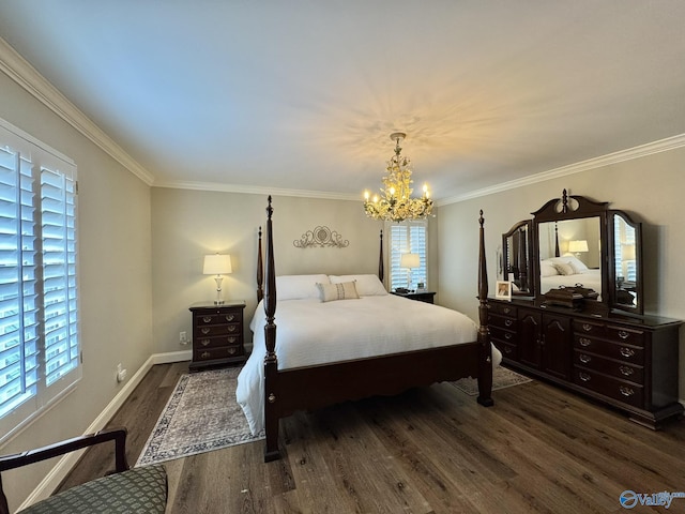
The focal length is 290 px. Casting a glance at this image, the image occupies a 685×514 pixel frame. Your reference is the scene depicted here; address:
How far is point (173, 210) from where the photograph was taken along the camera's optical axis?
13.5 ft

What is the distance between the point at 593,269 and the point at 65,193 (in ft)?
15.7

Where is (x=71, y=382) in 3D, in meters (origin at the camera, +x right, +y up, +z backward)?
(-1.84, -0.85, -1.95)

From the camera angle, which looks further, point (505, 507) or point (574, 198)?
point (574, 198)

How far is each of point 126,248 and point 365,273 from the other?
3.44 metres

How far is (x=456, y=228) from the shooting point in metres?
5.29

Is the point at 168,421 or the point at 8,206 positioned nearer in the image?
the point at 8,206

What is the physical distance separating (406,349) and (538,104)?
213cm

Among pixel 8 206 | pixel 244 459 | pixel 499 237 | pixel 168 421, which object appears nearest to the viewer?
pixel 8 206

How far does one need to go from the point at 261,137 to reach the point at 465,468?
3.03 meters

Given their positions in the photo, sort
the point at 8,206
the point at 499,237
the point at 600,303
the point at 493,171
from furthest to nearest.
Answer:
the point at 499,237, the point at 493,171, the point at 600,303, the point at 8,206

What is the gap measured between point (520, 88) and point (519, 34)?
1.76 feet

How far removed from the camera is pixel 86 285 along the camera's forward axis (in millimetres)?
2240

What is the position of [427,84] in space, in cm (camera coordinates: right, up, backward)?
(53, 107, -179)

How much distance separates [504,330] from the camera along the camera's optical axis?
384cm

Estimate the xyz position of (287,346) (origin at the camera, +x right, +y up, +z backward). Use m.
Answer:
(-0.42, -0.69, -2.21)

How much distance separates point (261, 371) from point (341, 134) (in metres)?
2.05

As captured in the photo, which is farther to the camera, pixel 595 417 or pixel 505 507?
pixel 595 417

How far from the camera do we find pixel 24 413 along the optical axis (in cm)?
150

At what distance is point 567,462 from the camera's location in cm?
203

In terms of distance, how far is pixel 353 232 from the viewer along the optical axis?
16.7 feet

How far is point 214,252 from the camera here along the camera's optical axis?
14.0 feet

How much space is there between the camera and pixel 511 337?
373 cm
